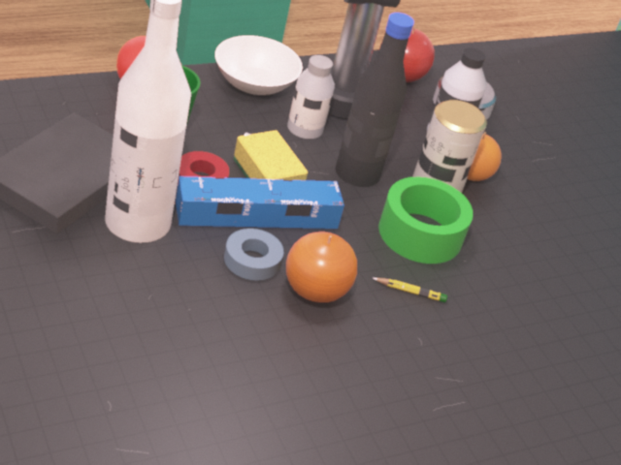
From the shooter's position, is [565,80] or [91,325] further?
[565,80]

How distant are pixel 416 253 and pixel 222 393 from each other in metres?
0.327

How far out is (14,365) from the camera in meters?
1.137

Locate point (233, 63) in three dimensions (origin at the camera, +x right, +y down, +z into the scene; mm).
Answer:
(-108, -236, 1593)

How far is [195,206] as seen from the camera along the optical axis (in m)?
1.322

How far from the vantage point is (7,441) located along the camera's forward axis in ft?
3.506

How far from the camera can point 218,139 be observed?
4.841 feet

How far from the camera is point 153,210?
1.276 metres

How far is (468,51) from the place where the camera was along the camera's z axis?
149.8 centimetres

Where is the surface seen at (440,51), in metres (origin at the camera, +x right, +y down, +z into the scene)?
(0.198, -0.276, 1.745)

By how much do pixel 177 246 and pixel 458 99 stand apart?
1.462 feet

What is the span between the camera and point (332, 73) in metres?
1.553

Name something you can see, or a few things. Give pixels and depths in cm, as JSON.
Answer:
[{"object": "bottle", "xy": [311, 99], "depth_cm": 147.2}]

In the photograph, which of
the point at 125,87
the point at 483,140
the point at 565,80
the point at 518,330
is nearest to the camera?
the point at 125,87

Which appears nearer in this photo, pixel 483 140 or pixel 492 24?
pixel 483 140

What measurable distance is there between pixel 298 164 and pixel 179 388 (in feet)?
1.210

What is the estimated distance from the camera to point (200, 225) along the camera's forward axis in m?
1.343

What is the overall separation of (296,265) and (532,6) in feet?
7.191
